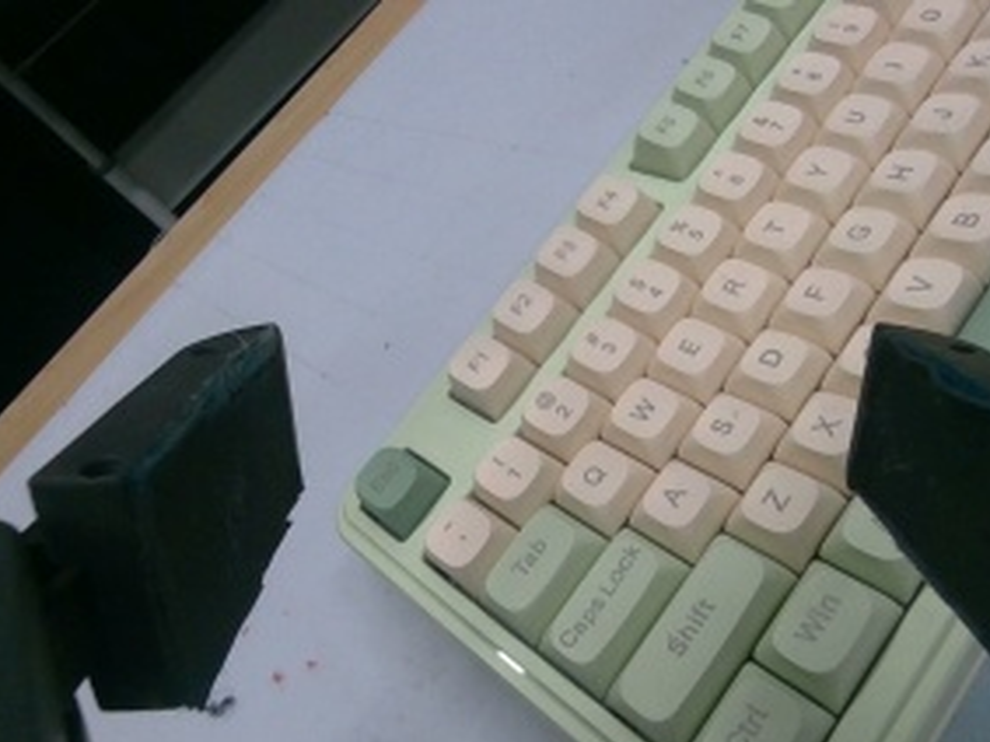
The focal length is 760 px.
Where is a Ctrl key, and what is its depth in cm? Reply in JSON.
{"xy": [764, 733], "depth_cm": 13.0}
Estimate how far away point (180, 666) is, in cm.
7.4
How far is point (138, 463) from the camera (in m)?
0.07
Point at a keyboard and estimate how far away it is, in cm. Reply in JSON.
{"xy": [963, 166], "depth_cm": 17.6}
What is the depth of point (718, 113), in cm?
21.1
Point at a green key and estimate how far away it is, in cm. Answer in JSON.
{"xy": [397, 481], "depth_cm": 18.7}
